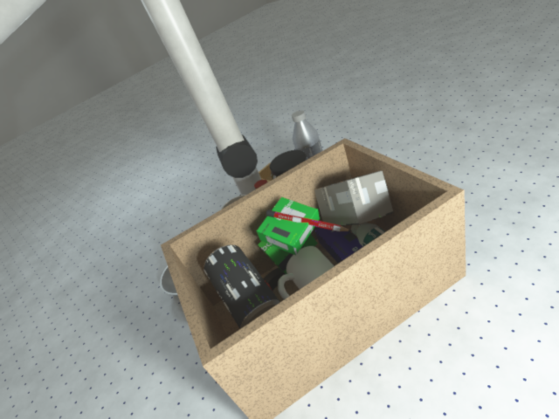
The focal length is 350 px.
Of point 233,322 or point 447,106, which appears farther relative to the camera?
point 447,106

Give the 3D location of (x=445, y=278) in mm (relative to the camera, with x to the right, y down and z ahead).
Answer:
(248, 104, 526)

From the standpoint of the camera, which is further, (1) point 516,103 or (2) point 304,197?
(1) point 516,103

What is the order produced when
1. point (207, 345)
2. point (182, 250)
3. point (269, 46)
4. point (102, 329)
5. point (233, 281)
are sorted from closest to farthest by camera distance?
point (207, 345)
point (233, 281)
point (182, 250)
point (102, 329)
point (269, 46)

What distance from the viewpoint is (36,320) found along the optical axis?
0.819 m

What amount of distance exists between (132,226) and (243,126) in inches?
22.29

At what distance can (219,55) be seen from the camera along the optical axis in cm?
255.9

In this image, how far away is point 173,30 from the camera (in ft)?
2.014

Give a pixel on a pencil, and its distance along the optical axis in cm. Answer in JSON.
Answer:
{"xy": [306, 220], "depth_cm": 56.0}

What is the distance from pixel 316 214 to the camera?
0.576 meters

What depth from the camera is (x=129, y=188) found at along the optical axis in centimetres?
123.6

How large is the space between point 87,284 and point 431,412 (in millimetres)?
792

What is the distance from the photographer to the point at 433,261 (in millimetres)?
491

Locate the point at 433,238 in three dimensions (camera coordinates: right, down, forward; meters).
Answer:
(0.205, 0.039, 0.468)

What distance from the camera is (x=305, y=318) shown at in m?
0.418

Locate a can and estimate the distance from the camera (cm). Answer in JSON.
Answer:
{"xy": [238, 285], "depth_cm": 48.9}

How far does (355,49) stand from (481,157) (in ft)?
3.523

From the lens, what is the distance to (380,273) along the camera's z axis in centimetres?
44.7

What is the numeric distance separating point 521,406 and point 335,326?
22.1 centimetres

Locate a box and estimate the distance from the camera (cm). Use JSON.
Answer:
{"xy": [286, 229], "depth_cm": 55.9}
